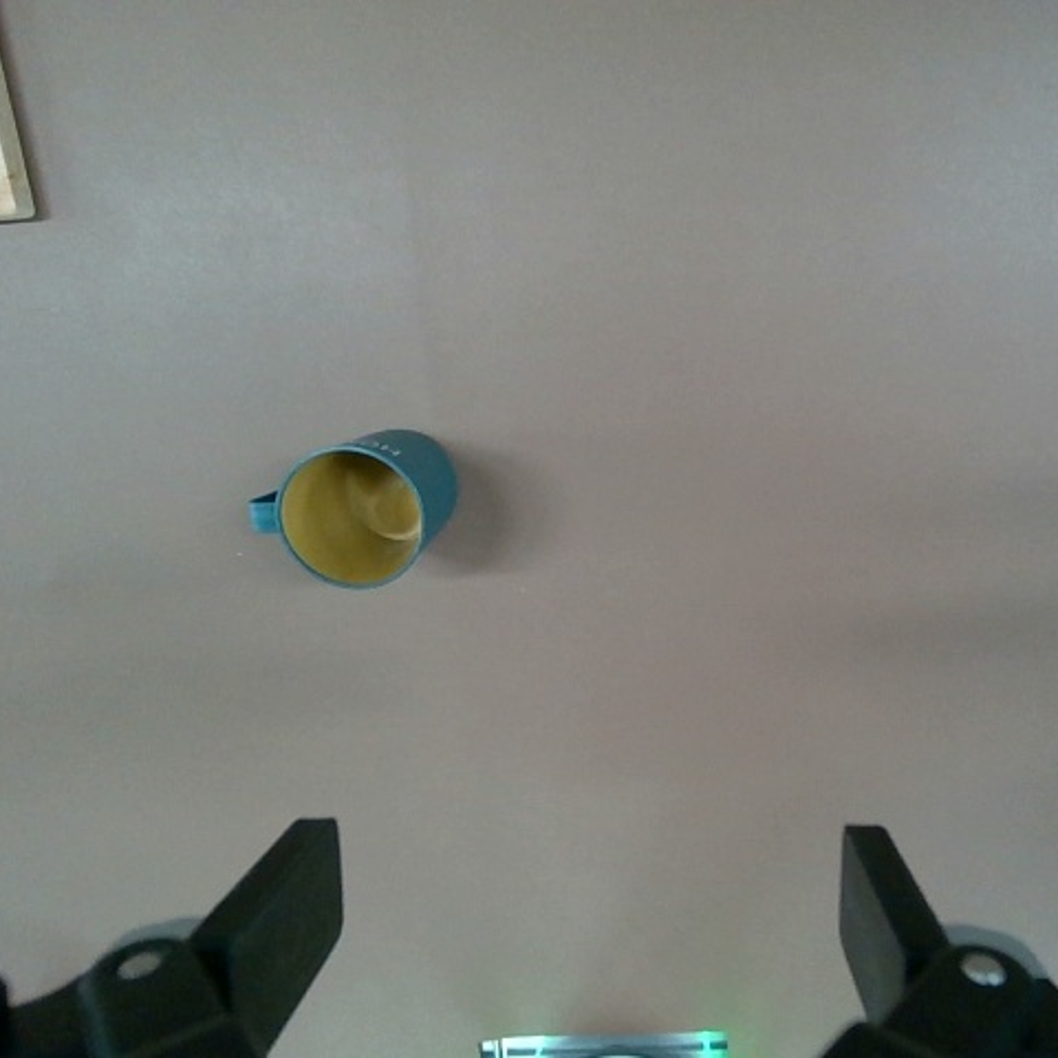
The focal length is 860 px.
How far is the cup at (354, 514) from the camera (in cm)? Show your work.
Real size ~ 11.1 cm
Opposite edges: (298, 559), (439, 447)
Apparent size = sqrt((439 - 298)**2 + (559 - 447)**2) = 180 px
Distance = focal length * real size / apparent size = 860 * 11.1 / 180 = 53.0 cm
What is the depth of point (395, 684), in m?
0.598
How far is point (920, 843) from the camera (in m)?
0.627
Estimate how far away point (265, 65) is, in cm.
49.9
